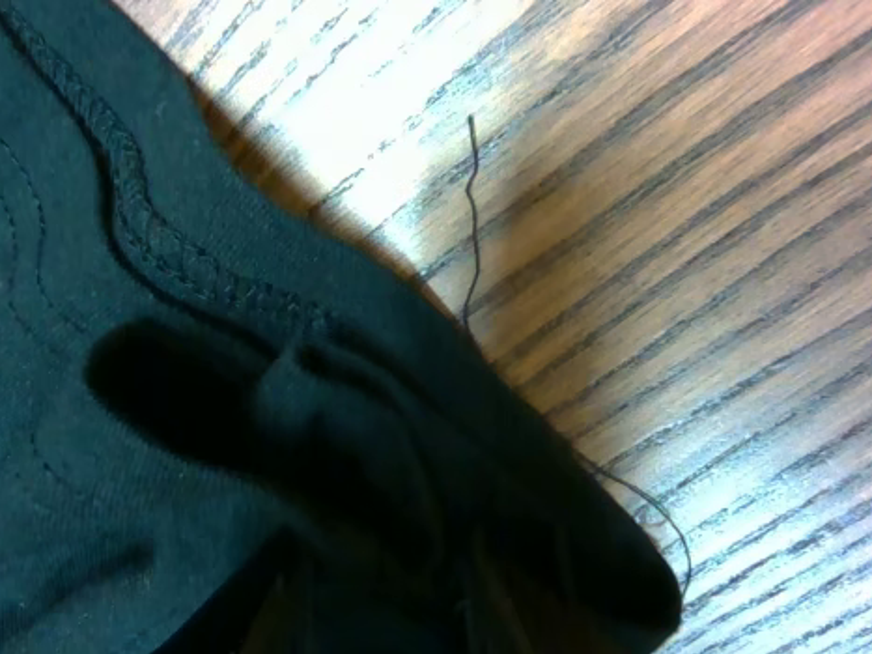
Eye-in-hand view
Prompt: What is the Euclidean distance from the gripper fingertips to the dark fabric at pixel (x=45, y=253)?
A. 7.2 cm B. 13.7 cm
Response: A. 7.2 cm

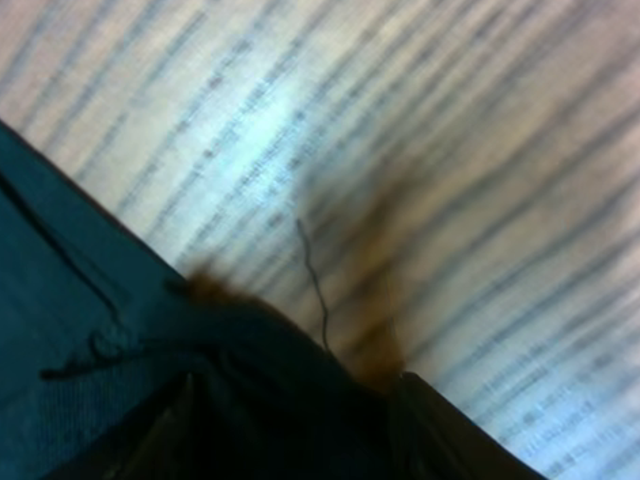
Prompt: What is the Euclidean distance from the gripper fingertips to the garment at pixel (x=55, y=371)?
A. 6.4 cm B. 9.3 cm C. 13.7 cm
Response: A. 6.4 cm

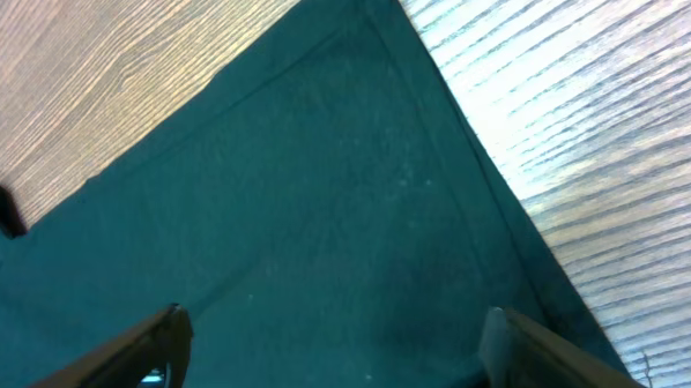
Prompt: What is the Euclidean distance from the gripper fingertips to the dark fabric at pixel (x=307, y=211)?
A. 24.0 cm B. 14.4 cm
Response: B. 14.4 cm

